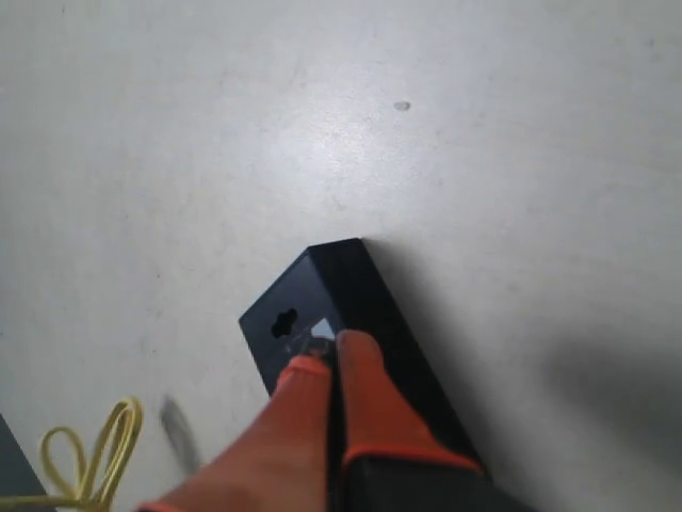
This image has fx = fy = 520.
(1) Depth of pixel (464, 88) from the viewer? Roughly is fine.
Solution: 0.14 m
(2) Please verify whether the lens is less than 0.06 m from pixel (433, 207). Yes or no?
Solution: no
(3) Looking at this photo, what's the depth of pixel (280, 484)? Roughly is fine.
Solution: 0.06 m
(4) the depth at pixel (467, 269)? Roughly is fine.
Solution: 0.14 m
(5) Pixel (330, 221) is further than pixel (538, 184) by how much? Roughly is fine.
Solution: 0.05 m
